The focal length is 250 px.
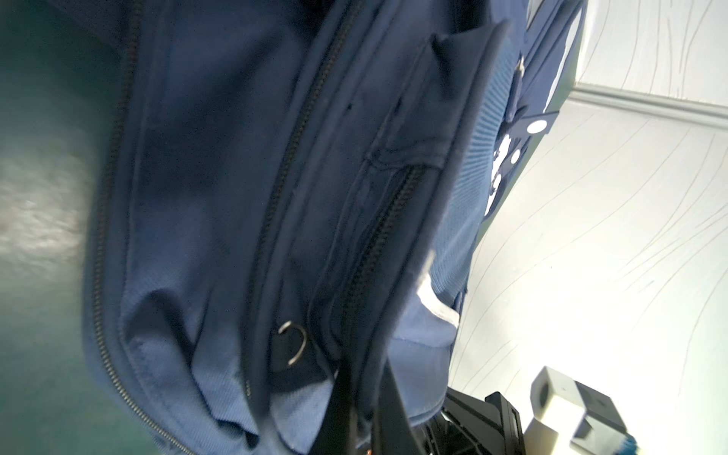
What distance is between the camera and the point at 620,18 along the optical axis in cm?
44.2

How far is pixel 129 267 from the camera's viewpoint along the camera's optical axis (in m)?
0.095

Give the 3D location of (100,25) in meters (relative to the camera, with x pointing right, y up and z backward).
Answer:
(-0.078, 0.055, -0.077)

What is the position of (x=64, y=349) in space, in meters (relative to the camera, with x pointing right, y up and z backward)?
(-0.151, -0.061, -0.130)

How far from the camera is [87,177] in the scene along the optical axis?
98 millimetres

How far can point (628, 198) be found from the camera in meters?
0.564

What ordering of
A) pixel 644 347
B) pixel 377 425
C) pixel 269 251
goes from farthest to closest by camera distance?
pixel 644 347, pixel 269 251, pixel 377 425

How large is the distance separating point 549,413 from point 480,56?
9.66 inches

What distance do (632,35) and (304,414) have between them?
732mm

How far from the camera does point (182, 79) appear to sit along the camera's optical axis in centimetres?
8.0

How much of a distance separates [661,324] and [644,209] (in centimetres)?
22.0

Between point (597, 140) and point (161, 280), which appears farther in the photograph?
point (597, 140)

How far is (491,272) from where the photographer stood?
696mm

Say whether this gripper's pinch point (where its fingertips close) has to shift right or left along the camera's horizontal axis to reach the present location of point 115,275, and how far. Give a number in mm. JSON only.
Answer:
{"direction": "left", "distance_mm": 90}

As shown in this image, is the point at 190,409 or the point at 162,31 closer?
the point at 162,31

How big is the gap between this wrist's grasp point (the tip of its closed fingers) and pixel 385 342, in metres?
0.030

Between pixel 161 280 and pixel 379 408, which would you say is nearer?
pixel 379 408

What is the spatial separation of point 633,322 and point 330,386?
2.419ft

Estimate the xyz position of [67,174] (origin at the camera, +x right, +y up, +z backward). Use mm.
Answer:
(-109, 17, -94)

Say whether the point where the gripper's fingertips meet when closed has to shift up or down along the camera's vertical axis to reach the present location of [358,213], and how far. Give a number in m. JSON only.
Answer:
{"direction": "up", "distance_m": 0.054}

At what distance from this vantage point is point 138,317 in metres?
0.103

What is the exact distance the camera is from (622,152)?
1.910 ft

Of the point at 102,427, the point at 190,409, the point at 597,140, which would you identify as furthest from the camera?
the point at 597,140

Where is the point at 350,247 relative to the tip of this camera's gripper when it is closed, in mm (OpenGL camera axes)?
(-3, 43, 4)

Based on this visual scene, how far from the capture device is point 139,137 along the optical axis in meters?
0.083

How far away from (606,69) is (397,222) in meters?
0.762

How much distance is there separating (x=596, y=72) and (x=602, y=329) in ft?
1.743
